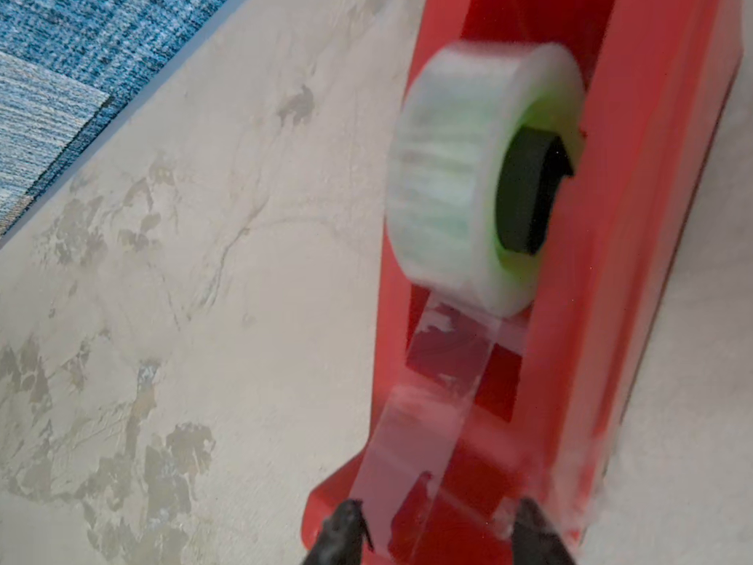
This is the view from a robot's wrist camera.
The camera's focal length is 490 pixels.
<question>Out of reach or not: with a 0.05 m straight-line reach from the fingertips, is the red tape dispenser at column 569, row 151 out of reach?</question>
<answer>yes</answer>
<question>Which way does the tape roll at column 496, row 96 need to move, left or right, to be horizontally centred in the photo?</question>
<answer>left</answer>
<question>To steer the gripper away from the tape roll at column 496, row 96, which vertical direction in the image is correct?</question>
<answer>down</answer>
